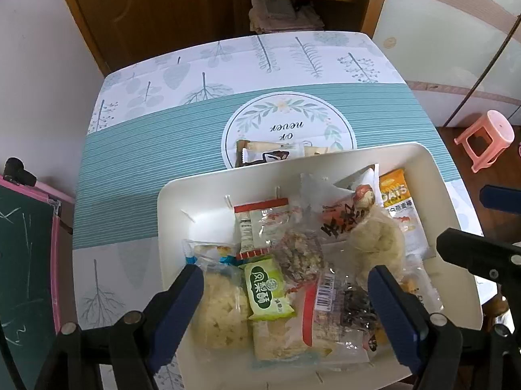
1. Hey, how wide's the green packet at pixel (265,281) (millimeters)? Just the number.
39
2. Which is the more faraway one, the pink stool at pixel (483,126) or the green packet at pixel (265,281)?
pink stool
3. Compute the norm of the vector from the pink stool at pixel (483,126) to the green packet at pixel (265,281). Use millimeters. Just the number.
1452
